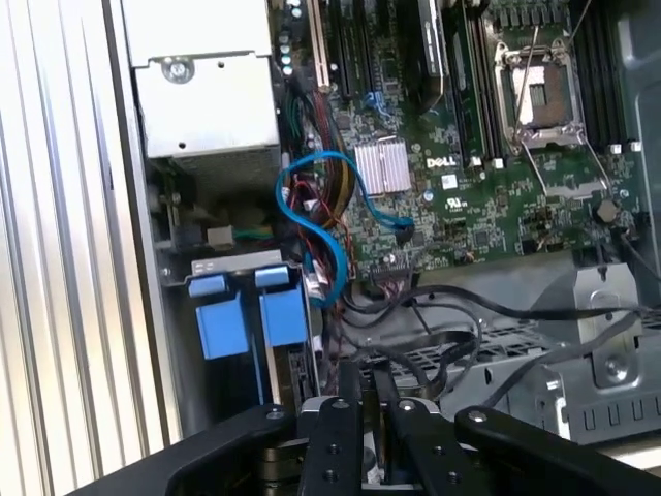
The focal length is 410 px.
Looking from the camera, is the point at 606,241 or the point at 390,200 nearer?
the point at 390,200

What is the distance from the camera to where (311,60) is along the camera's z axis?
0.338 meters

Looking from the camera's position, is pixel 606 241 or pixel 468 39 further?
pixel 606 241

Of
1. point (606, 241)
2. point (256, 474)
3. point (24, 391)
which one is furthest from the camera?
point (606, 241)

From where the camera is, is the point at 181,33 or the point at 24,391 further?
the point at 24,391

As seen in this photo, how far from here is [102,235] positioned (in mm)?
343

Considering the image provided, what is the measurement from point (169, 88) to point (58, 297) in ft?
0.779

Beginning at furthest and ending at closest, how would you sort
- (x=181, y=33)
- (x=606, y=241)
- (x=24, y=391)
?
(x=606, y=241) → (x=24, y=391) → (x=181, y=33)

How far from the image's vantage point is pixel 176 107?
0.623 ft

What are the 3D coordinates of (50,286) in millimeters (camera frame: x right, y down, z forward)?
(-231, 27, 334)

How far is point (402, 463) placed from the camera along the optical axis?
0.289 ft

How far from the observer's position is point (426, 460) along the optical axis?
0.079 m

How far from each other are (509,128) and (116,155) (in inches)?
13.59

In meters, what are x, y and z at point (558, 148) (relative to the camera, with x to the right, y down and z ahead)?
(0.209, -0.096, 0.371)

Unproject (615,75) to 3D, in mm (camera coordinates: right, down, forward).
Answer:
(264, -164, 374)

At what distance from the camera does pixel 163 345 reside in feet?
0.614

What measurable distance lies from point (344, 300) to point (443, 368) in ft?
0.339

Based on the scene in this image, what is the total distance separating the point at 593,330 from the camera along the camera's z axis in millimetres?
282

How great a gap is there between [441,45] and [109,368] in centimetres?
36.1

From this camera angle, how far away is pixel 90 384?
1.105 ft

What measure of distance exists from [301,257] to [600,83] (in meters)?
0.322

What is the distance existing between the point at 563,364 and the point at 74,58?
455 mm

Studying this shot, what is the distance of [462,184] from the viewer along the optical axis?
359 millimetres
